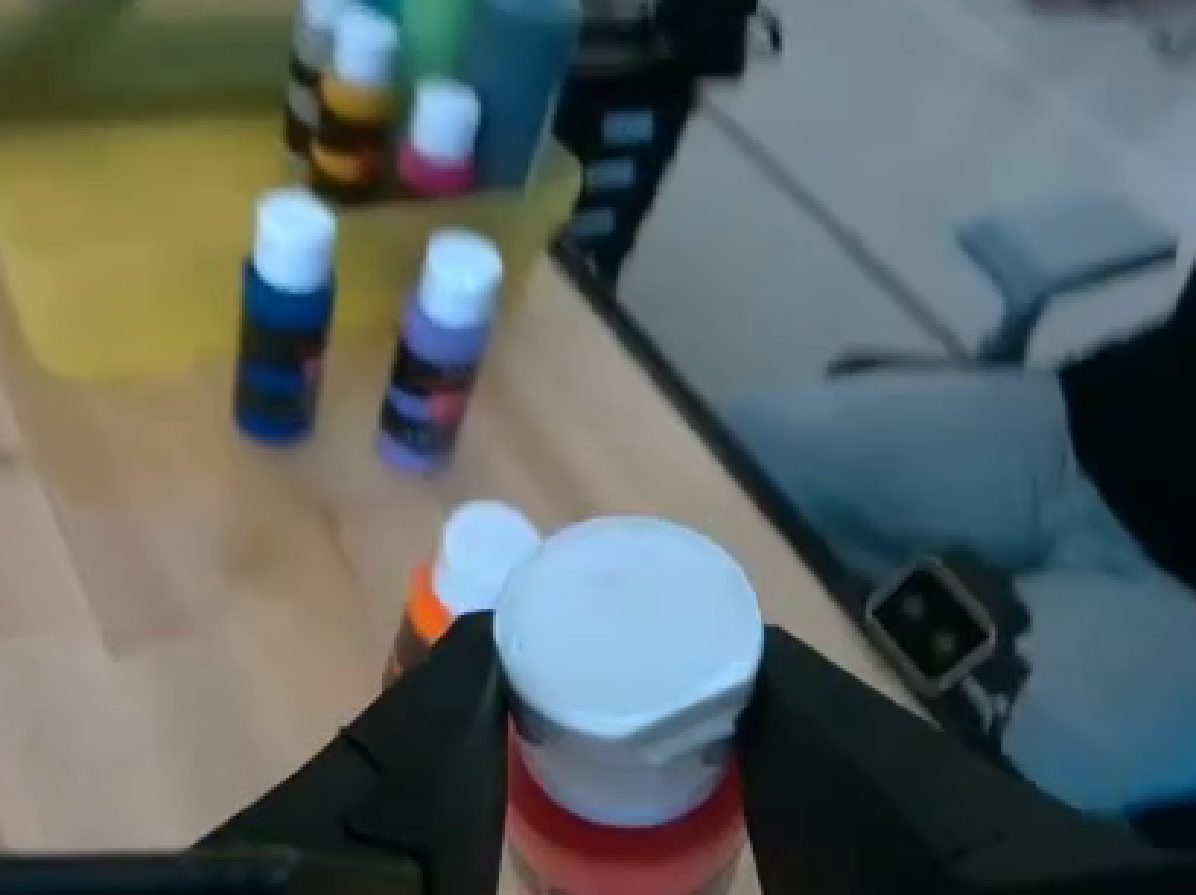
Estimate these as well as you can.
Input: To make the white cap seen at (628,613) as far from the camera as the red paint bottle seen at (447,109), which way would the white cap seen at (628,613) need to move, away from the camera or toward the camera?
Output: away from the camera
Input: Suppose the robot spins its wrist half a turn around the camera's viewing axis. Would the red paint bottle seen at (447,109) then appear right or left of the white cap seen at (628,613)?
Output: right
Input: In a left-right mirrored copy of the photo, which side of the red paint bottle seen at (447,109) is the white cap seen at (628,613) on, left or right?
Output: left
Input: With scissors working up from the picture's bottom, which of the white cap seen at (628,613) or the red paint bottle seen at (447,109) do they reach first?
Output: the white cap
